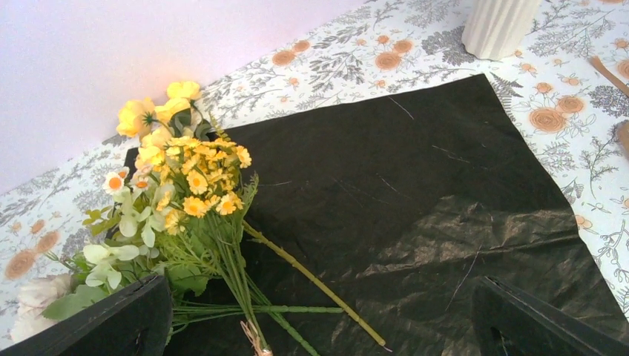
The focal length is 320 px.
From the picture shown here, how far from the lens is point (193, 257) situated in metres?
0.324

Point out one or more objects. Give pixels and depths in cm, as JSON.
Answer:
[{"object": "black sheet", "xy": [415, 193], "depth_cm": 38.2}]

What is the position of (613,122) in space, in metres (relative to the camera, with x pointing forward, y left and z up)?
(0.389, -0.365, 0.067)

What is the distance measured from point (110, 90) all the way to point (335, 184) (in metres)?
0.375

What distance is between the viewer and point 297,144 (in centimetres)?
45.6

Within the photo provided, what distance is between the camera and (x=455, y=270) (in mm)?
331

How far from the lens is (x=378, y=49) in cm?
53.1

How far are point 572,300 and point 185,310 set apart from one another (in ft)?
1.207

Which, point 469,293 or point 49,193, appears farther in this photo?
point 49,193

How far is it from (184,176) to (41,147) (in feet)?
1.165

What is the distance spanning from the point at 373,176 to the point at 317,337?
0.197m

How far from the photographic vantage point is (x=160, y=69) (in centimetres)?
50.2

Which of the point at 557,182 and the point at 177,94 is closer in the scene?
the point at 557,182

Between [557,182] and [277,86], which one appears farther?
[277,86]

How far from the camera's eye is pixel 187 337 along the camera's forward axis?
34.1cm

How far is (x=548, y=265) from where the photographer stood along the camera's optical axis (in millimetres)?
315

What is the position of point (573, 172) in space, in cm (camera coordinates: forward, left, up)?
(36.6, -29.7, 0.5)

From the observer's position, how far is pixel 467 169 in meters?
0.384
